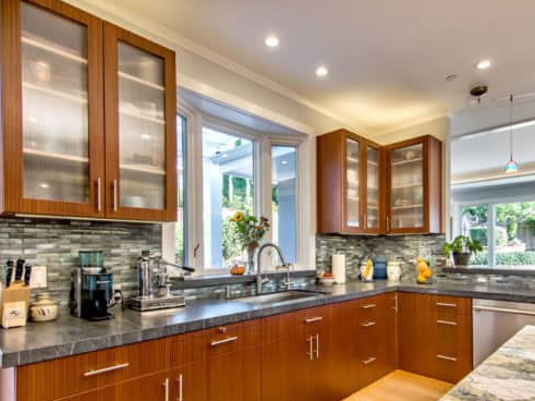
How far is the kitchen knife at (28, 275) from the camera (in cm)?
163.8
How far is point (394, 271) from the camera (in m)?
3.701
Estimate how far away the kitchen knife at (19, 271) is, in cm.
160.9
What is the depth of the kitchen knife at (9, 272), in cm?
159.4
